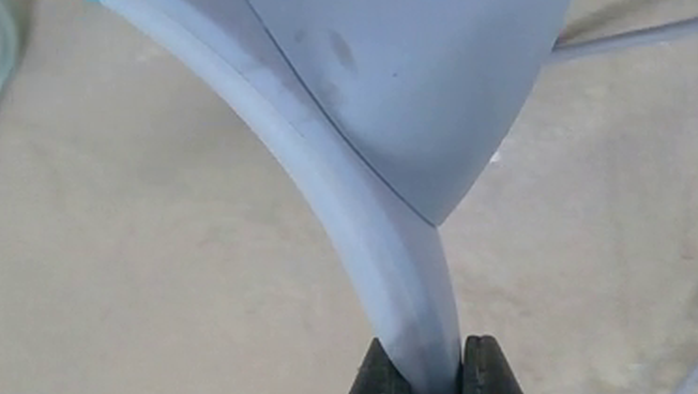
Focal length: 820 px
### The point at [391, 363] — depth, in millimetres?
118mm

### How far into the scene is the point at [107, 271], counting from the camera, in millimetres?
342mm

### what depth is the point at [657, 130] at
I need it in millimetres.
233mm

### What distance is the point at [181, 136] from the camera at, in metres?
0.289m

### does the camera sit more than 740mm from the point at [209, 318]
no

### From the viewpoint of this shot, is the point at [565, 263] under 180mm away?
no

